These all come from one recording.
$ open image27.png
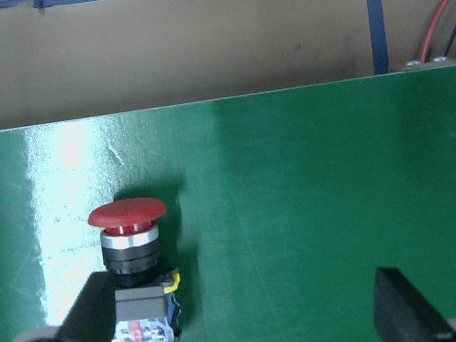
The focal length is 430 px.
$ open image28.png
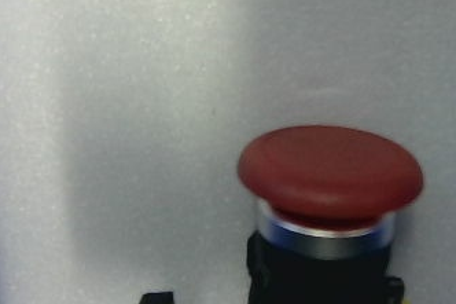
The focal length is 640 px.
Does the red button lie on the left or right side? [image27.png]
left
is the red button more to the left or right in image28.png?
right
